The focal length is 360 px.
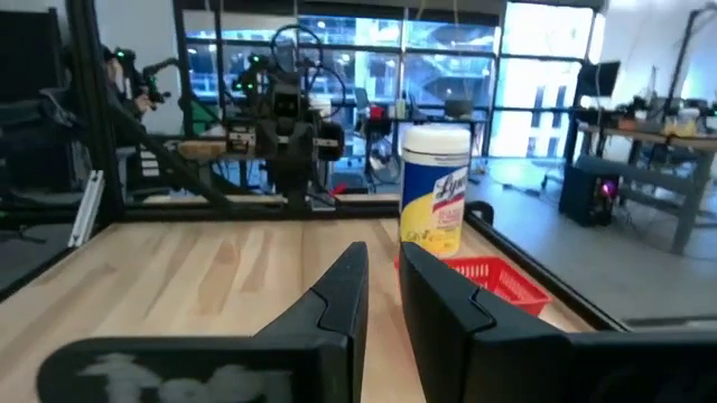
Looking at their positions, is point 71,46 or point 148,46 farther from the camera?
point 148,46

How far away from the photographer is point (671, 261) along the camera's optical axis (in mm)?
2558

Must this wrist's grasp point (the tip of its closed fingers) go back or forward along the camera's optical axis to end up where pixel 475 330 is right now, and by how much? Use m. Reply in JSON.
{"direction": "back", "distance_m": 0.047}

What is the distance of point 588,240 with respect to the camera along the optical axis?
9.541 feet

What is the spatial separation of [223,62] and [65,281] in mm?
3885

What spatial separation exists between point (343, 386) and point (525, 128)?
533.5 cm

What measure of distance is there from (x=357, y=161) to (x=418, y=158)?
3.921m

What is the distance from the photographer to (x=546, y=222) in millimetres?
3293

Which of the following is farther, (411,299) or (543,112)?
(543,112)

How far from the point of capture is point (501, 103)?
4.684 metres

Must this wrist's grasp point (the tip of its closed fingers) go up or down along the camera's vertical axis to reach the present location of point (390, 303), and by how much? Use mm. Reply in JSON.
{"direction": "down", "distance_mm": 117}

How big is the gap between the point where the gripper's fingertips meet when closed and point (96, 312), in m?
0.477

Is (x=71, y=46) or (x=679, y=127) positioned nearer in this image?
(x=71, y=46)

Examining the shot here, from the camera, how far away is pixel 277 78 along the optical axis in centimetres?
64.8

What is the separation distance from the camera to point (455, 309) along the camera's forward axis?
7.0 cm

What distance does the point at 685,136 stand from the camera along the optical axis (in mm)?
2718

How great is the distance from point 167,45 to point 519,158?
14.297 feet

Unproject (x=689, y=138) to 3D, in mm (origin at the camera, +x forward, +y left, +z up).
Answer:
(2648, -2440, 458)

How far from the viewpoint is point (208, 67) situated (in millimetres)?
3859

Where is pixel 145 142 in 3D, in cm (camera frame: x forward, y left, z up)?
(69.2, 40.3, 11.1)

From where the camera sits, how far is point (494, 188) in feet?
14.436

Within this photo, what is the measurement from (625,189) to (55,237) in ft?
12.985

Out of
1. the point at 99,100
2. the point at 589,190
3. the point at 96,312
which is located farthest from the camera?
the point at 589,190

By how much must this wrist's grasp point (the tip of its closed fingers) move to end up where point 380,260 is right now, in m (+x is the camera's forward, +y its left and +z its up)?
(0.496, -0.029, -0.080)

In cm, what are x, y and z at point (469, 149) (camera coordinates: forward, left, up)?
(58.5, -18.2, 8.2)

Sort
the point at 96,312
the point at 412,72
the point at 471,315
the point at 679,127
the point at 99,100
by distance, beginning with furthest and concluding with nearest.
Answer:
the point at 412,72 → the point at 679,127 → the point at 99,100 → the point at 96,312 → the point at 471,315

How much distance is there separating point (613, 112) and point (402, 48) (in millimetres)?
2343
